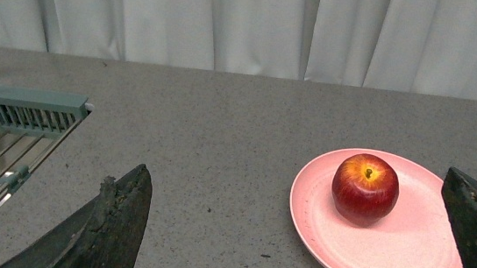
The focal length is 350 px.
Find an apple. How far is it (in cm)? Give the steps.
Pixel: (364, 182)
Endpoints: (349, 220), (380, 159)
Apparent span = √((380 − 349)² + (220 − 159)²) = 68 px
Real span ≈ 8.3 cm
Distance from the camera = focal length × real span / apparent span = 350 × 8.3 / 68 = 42.7 cm
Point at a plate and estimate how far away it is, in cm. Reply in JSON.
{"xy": [403, 257], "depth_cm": 40.2}
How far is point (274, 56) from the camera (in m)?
0.744
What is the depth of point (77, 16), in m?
0.752
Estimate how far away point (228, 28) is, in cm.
72.8
